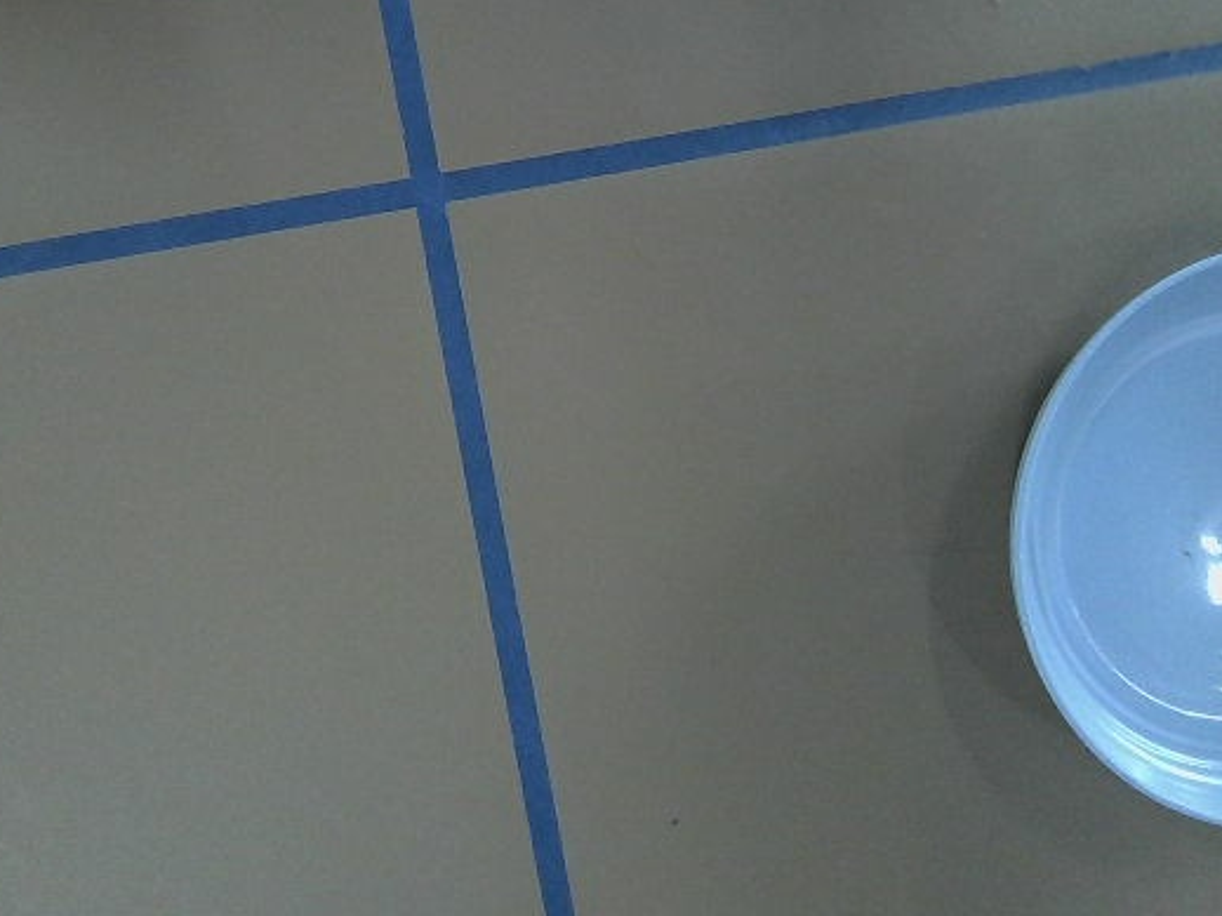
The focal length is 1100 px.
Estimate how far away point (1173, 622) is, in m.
0.389
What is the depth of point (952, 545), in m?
0.385
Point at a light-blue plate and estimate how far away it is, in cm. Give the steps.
Location: (1166, 540)
Opposite edges: (1146, 290), (1146, 794)
Span in the image = 794 - 290 = 504 px
Actual span ~ 17.2 cm
Distance = focal length * actual span / span in the image = 1100 * 17.2 / 504 = 37.5 cm
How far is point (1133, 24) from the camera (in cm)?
38.4
